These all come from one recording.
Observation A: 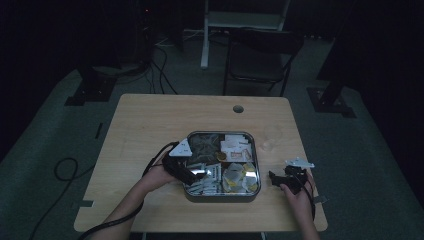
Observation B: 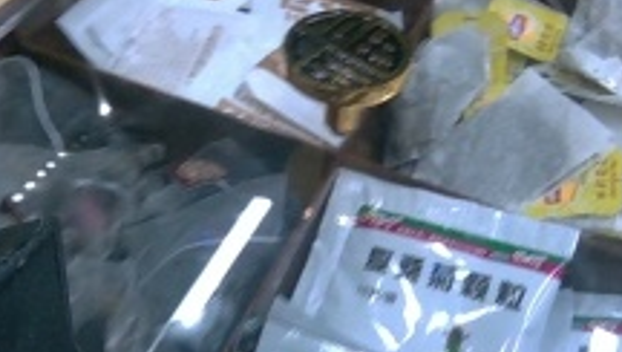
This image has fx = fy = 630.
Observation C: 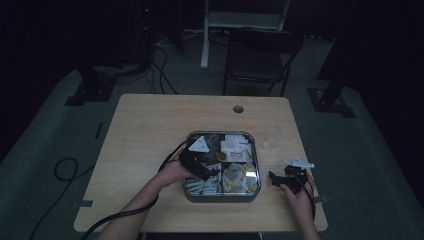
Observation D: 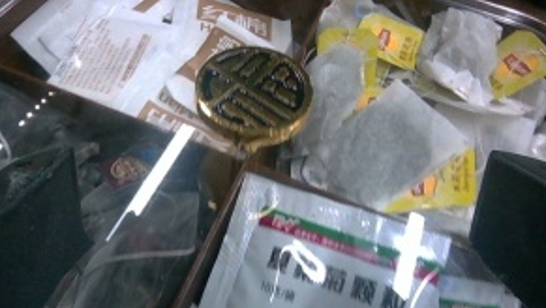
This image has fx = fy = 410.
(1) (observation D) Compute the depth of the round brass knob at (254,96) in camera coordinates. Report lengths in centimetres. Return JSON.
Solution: {"answer_cm": 11.1}
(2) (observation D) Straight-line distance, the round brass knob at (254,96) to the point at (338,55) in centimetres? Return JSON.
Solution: {"answer_cm": 7.4}
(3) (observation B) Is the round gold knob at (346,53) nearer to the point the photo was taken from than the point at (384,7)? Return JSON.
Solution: {"answer": true}
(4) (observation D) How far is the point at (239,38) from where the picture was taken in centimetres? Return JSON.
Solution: {"answer_cm": 21.0}
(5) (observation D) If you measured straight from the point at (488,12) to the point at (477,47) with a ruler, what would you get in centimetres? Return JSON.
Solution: {"answer_cm": 2.6}
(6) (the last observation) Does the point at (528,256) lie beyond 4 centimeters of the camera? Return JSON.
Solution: {"answer": true}
